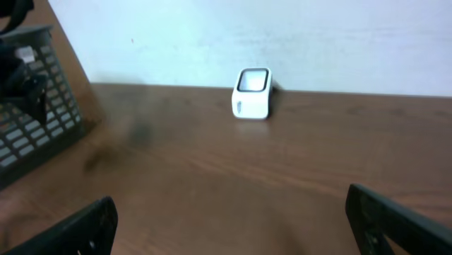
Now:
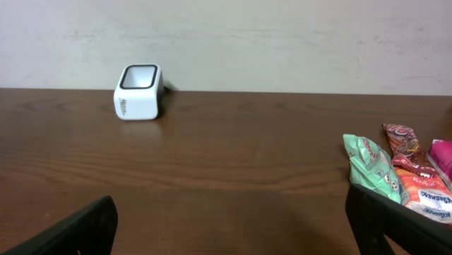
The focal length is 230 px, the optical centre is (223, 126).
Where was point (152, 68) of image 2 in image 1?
[264, 72]
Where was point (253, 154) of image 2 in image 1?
[363, 163]
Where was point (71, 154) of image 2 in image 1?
[202, 145]
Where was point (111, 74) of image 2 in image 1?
[225, 74]
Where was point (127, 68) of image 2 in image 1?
[242, 71]
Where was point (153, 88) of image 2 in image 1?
[265, 92]
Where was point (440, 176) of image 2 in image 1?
out of view
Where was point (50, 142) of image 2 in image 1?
[186, 134]
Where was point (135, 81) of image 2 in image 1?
[249, 84]
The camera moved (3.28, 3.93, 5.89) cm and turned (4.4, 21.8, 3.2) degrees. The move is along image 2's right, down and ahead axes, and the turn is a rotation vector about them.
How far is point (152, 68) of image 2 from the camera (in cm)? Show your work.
Same point in image 1: (264, 72)
Lens distortion: small
Corrected for the turn = (264, 72) rotated by (-4.4, -21.8, -3.2) degrees = (173, 90)
Disparity in y = 90 - 68 = 22 px
Pixels from centre = 90 - 126 = -36 px
Depth = (focal length × move down - pixels from centre × move ahead) / disparity = (230 × 3.93 - (-36) × 5.89) / 22 = (903.9 - (-212.04)) / 22 = 1115.94 / 22 = 50.7 cm
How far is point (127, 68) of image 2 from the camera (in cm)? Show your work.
Same point in image 1: (242, 71)
Lens distortion: small
Corrected for the turn = (242, 71) rotated by (-4.4, -21.8, -3.2) degrees = (150, 89)
Disparity in x = 150 - 127 = 23 px
Pixels from centre = 150 - 223 = -73 px
Depth = (focal length × move right - pixels from centre × move ahead) / disparity = (230 × 3.28 - (-73) × 5.89) / 23 = (754.4 - (-429.97)) / 23 = 1184.37 / 23 = 51.5 cm
